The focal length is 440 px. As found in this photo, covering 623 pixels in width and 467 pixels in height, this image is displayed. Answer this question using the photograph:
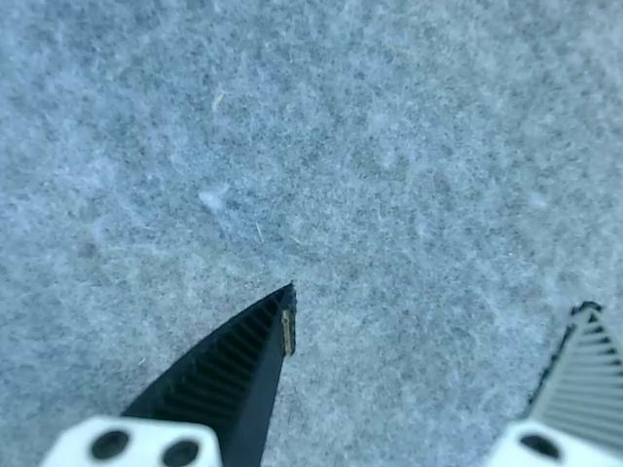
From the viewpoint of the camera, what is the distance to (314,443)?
0.156 meters

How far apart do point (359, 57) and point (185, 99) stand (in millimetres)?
51

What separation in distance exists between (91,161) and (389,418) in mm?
129

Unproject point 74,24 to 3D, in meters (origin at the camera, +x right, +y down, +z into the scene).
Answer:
(-0.058, -0.052, 0.114)

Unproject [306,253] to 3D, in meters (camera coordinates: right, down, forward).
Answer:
(0.001, 0.008, 0.139)

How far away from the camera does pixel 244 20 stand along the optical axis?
0.393 ft

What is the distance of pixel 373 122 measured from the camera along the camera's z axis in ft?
0.434

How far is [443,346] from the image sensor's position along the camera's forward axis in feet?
0.505

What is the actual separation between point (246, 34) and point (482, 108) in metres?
0.074

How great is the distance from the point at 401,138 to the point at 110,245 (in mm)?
92

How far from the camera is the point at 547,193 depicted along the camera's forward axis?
146 millimetres

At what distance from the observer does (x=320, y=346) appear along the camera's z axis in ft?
0.482

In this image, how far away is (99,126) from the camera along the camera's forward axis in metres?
0.121

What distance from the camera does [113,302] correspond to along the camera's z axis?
0.439 feet

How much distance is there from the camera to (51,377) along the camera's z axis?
0.450 ft

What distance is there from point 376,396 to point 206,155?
10.0 centimetres

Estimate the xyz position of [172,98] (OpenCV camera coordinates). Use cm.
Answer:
(-3.6, -3.6, 12.2)

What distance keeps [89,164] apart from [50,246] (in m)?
0.027
